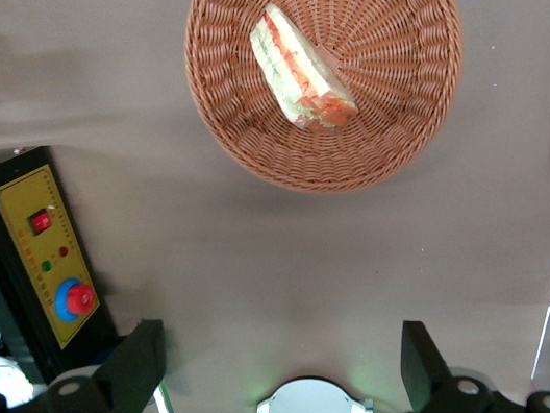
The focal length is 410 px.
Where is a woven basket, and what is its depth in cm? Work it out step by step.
Location: (372, 3)
Endpoints: (186, 67), (459, 67)
Apparent span = 459 - 186 = 273 px
Physical span ≈ 29.1 cm
Distance = focal length × physical span / apparent span = 410 × 29.1 / 273 = 43.7 cm
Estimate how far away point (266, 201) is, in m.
0.558
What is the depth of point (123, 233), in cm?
58.9
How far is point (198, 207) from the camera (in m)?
0.566
